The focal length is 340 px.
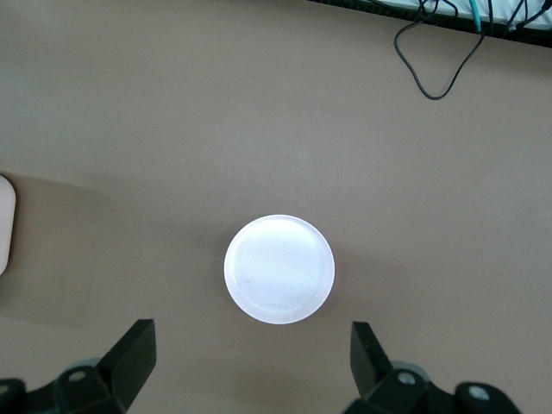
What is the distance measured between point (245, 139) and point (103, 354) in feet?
1.500

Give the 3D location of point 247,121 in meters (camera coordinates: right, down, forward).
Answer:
(-0.051, -0.148, 0.566)

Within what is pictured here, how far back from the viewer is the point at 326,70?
21.98 inches

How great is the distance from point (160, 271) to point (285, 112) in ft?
1.144

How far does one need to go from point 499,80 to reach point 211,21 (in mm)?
492

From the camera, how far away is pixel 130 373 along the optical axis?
125 mm

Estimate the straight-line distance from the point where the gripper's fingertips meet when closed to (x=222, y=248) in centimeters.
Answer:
42.1

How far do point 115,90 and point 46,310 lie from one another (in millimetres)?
411

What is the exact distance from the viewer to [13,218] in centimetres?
58.3

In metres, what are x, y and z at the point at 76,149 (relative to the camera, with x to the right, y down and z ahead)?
(-0.353, -0.103, 0.579)

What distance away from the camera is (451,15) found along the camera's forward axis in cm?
55.2

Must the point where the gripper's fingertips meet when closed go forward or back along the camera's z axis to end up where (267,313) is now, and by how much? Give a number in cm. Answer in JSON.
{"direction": "forward", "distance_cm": 40.5}

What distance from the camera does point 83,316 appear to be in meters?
0.589

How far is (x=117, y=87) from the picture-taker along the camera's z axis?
573mm

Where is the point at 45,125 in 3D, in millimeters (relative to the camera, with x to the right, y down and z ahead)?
(-409, -146, 580)

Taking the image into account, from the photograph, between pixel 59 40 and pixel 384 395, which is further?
pixel 59 40

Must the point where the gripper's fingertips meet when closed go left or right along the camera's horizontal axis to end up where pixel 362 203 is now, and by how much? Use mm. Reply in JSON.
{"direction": "right", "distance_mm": 153}

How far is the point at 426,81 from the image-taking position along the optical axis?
55.3 cm

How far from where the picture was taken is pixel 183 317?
583 millimetres

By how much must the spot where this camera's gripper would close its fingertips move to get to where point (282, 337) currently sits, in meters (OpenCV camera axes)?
(0.018, 0.164, 0.413)

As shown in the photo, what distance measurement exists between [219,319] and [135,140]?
344 mm

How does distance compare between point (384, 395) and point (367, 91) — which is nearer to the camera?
point (384, 395)

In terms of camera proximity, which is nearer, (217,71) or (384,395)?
(384,395)

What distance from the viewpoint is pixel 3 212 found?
556 mm

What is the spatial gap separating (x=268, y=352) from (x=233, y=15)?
0.580 m
